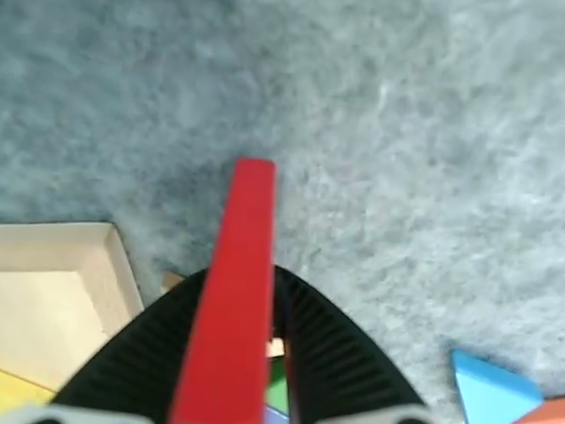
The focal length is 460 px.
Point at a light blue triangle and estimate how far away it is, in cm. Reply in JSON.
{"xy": [491, 385], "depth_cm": 14.3}
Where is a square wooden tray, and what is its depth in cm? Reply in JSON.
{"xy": [40, 237], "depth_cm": 11.8}
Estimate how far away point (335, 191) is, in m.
0.113
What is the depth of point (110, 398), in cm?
7.8
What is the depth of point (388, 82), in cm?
9.6
